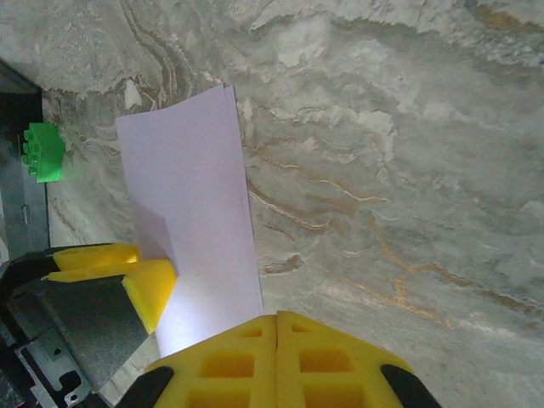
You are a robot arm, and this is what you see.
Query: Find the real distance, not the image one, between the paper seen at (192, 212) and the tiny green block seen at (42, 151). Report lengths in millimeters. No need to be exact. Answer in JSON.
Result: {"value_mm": 202}
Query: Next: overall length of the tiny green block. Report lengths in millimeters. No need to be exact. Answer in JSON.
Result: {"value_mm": 58}
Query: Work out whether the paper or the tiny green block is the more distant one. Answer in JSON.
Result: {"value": "tiny green block"}
